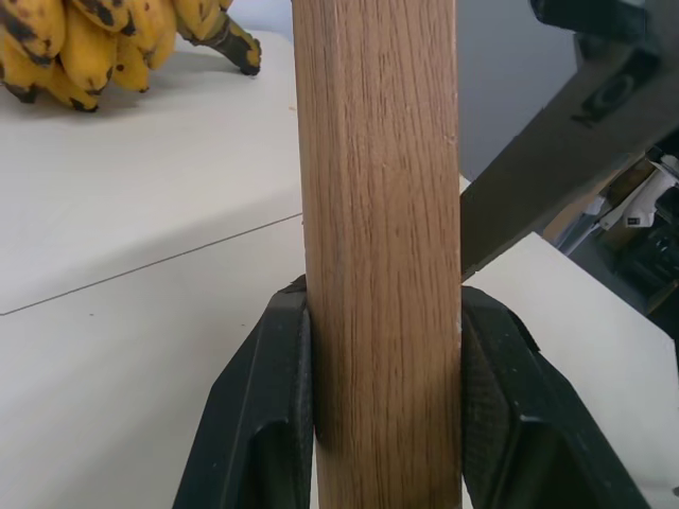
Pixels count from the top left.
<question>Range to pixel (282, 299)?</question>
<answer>3.5 inches.</answer>
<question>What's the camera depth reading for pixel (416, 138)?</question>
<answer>3.1 inches.</answer>
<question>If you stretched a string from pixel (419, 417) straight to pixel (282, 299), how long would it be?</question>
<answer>1.4 inches.</answer>
